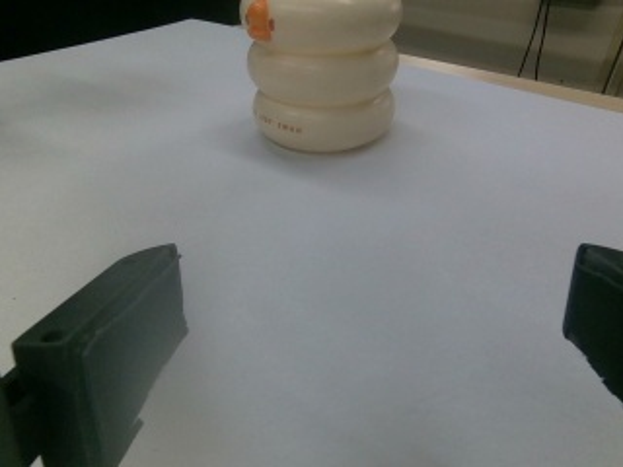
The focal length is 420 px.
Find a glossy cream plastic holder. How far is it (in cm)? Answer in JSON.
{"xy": [322, 51], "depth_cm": 24.6}
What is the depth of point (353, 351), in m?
0.16
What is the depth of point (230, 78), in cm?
41.5
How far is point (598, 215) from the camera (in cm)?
23.1
